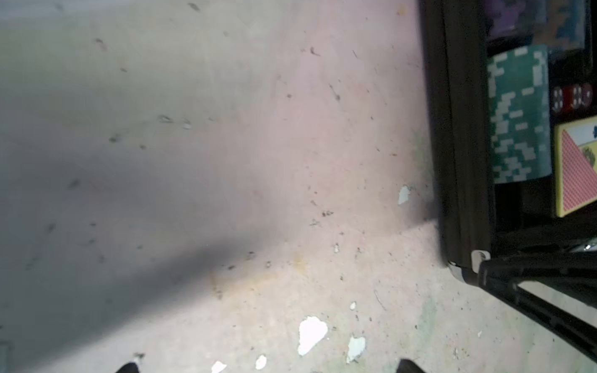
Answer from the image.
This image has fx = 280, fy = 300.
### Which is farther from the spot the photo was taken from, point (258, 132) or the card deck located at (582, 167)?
card deck located at (582, 167)

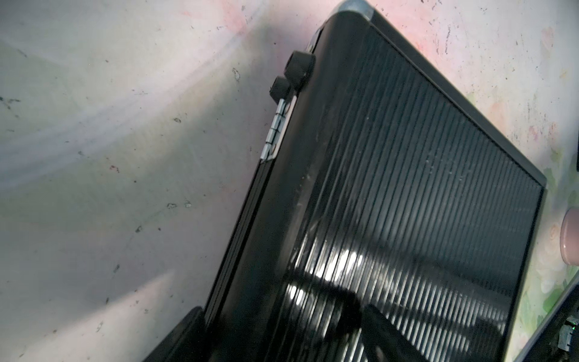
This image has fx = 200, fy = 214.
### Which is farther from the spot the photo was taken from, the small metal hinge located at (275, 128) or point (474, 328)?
point (474, 328)

